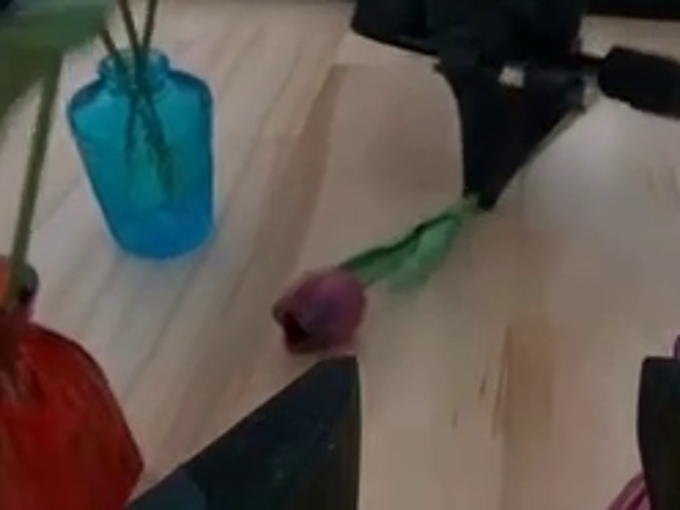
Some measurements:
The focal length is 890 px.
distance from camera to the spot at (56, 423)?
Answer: 315 millimeters
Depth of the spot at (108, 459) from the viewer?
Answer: 340 millimeters
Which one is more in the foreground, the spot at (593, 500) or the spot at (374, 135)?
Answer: The spot at (593, 500)
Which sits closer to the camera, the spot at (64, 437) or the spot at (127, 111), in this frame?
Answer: The spot at (64, 437)
